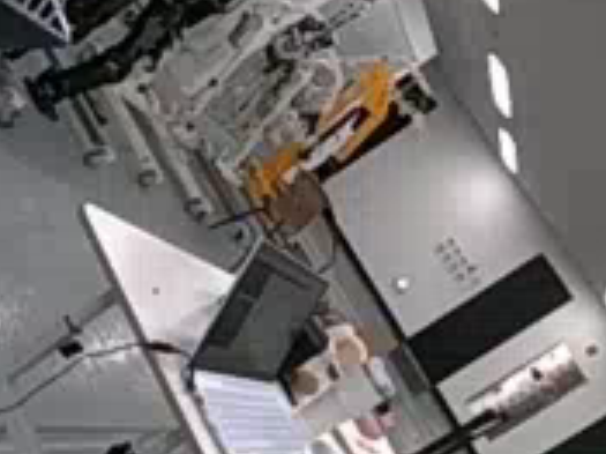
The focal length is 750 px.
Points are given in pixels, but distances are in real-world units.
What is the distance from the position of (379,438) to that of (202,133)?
3.963 m

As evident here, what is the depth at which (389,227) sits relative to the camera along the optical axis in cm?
854.1

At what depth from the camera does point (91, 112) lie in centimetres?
374.3

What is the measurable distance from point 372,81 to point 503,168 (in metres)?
2.843

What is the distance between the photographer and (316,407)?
1565 millimetres

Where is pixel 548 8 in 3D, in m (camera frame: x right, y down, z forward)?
(1.704, -1.508, 5.146)

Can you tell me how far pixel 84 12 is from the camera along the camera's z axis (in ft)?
10.497

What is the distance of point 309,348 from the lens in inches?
59.49

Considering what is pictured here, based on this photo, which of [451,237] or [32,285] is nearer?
[32,285]

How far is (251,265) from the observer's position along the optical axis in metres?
1.160

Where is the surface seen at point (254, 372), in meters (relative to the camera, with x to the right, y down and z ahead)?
(-0.085, 0.262, 1.349)

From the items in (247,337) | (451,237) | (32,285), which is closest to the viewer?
(247,337)

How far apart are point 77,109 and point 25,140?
593mm

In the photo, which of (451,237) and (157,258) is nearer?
(157,258)

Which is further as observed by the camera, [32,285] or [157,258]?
[32,285]

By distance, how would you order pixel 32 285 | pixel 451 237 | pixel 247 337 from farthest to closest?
pixel 451 237
pixel 32 285
pixel 247 337

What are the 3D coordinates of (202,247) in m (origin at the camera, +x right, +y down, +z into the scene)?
(-0.569, 0.122, 4.360)

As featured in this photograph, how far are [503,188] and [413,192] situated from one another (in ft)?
3.320

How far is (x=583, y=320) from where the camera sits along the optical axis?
334.98 inches

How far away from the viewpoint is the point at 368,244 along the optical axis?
8567 mm

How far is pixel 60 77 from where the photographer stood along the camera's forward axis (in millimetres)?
3369

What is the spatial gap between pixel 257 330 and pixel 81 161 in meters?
2.442

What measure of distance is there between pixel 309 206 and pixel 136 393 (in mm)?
2331
